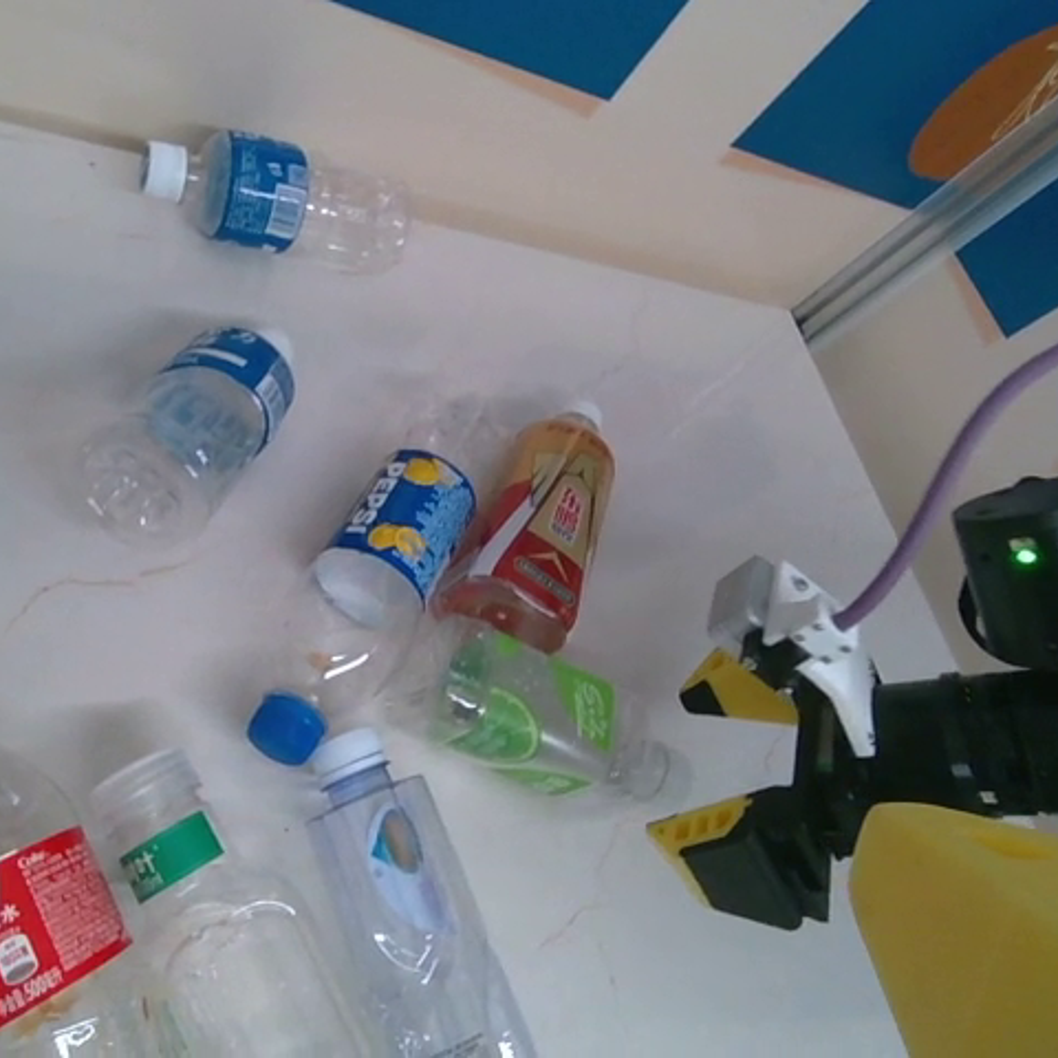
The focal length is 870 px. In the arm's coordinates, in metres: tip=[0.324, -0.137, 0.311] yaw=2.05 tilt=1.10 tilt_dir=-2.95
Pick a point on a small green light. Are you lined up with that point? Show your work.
Small green light: at (1021, 552)
Where the gripper would land if lowered vertically: (60, 1003)
Gap right in the image ≈ 0.264 m
Gap up in the image ≈ 0.133 m
Image right, in the arm's axes = (cos(yaw), sin(yaw)) = (cos(2.05), sin(2.05)) = (-0.461, 0.887)
Image up, in the arm's axes = (-sin(yaw), cos(yaw)) = (-0.887, -0.461)
Move = gap right × image right + gap up × image up = 0.264 × (-0.461, 0.887) + 0.133 × (-0.887, -0.461) = (-0.240, 0.173) m
Goal = tip + move = (0.324, -0.137) + (-0.240, 0.173) = (0.084, 0.036) m
Distance to move = √((-0.240)² + 0.173²) = 0.296 m
Lined up (within 0.02 m)? 0.296 ≥ 0.02, so no
